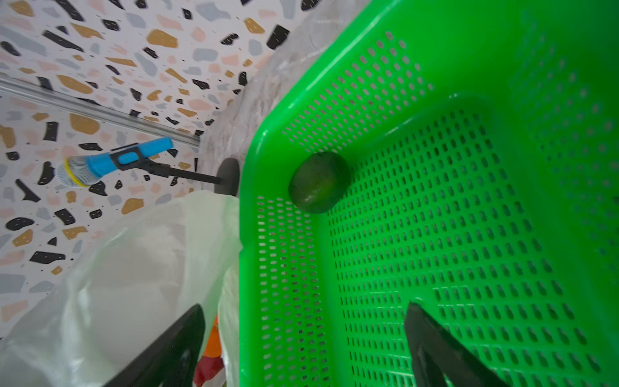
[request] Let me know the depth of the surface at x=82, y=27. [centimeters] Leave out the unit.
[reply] 42.5
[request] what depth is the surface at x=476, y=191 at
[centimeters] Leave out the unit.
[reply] 16.2
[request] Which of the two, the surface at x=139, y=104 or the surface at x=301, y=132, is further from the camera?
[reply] surface at x=139, y=104
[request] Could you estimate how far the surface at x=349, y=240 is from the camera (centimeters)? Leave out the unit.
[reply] 23.9
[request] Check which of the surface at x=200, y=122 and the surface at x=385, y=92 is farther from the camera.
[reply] surface at x=200, y=122
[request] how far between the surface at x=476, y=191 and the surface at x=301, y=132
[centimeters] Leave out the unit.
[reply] 15.8
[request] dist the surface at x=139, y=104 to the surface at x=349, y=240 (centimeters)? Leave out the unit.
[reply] 72.7
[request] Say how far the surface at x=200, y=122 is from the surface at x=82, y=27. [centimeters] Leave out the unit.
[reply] 32.6
